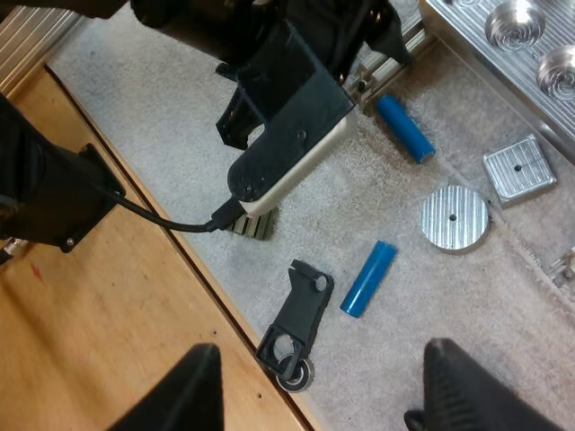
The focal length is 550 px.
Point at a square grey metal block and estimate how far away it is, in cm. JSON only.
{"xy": [517, 170], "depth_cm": 40.2}
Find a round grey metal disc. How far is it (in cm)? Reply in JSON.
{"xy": [454, 213], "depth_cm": 41.3}
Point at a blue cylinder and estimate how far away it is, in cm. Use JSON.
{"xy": [392, 112], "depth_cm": 46.0}
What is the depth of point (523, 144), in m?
0.405
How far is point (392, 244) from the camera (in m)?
0.453
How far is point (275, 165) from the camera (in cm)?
28.6
